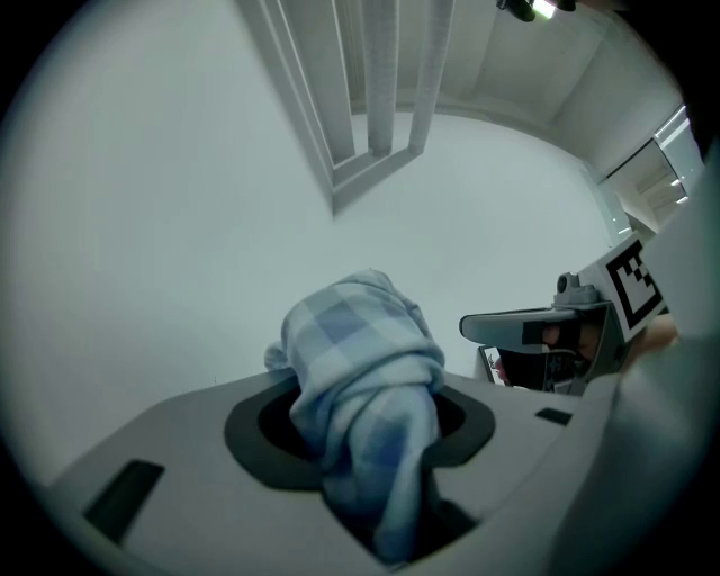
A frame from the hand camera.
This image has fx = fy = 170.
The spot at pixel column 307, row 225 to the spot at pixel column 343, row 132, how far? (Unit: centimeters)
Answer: 67
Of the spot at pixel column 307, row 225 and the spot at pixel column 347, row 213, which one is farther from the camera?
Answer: spot at pixel column 347, row 213
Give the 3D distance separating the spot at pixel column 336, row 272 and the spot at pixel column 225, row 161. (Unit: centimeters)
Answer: 60
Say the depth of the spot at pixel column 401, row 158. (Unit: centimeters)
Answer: 82
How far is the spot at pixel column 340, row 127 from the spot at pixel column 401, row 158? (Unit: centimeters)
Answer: 37
